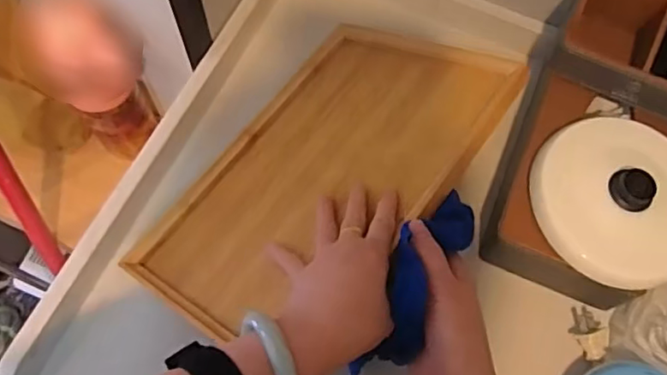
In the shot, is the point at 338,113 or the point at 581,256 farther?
the point at 338,113

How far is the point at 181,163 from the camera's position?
1.930 ft

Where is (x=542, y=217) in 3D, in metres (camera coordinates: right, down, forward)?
(0.176, 0.026, 0.483)

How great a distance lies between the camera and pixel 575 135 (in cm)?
48.4

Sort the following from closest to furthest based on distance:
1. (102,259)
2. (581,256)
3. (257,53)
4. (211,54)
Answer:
(581,256), (102,259), (211,54), (257,53)

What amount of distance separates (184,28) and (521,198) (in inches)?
13.72

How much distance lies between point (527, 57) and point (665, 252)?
0.252m

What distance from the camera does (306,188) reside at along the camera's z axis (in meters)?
0.511

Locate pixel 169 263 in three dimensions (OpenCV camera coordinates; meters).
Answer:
(-0.142, 0.065, 0.510)

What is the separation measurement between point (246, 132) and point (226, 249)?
134mm

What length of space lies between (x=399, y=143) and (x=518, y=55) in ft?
0.685

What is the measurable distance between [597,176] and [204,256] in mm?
338

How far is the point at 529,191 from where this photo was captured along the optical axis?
0.494 m

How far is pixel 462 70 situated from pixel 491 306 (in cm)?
22.1

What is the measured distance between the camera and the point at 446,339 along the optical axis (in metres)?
0.389

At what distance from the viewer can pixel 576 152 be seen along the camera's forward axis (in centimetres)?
48.1

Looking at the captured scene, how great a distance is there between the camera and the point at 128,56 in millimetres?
612

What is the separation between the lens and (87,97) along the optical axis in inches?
23.83

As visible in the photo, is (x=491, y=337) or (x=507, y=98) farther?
(x=491, y=337)

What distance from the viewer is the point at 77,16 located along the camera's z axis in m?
0.568

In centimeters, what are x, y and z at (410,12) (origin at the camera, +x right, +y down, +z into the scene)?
(8.7, -19.8, 64.9)

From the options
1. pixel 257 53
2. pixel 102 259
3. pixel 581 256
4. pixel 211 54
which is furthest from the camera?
pixel 257 53
